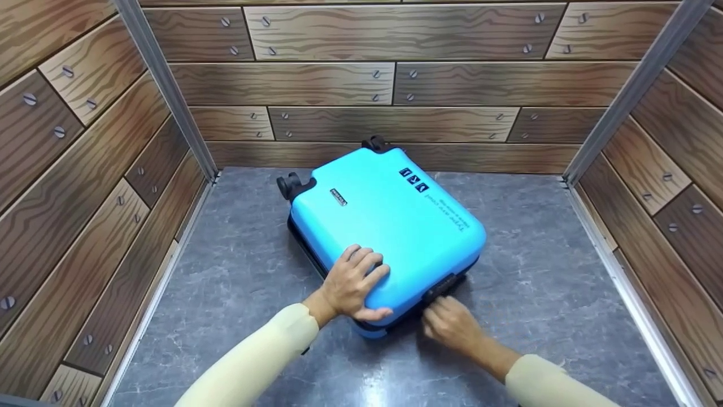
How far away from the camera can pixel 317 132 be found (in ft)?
3.041

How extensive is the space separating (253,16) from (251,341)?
672 millimetres

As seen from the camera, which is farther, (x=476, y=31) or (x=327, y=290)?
(x=476, y=31)

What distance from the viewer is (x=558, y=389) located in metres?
0.434

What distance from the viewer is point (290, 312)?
0.487 meters

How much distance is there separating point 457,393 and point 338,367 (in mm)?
238

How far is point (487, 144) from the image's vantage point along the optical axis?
0.943 metres

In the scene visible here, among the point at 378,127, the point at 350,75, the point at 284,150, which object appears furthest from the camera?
the point at 284,150

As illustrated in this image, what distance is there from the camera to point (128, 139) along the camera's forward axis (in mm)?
704

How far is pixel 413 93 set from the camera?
32.29 inches

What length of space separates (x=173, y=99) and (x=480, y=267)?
92.7 centimetres

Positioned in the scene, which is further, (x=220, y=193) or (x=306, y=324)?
(x=220, y=193)

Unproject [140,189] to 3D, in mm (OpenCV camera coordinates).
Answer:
(-510, -17, 748)

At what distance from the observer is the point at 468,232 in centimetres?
60.3

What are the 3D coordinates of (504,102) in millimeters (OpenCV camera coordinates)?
(417, -256, 829)

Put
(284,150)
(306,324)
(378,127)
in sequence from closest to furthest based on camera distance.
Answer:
(306,324) < (378,127) < (284,150)

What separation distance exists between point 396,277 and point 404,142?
1.670ft

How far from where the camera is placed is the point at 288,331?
0.457m

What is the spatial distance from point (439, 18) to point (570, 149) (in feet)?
1.988

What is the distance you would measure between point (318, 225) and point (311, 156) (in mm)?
433

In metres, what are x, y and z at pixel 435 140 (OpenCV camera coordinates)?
(0.261, -0.172, 0.936)

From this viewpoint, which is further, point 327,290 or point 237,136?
point 237,136

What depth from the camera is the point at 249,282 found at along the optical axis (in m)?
0.763
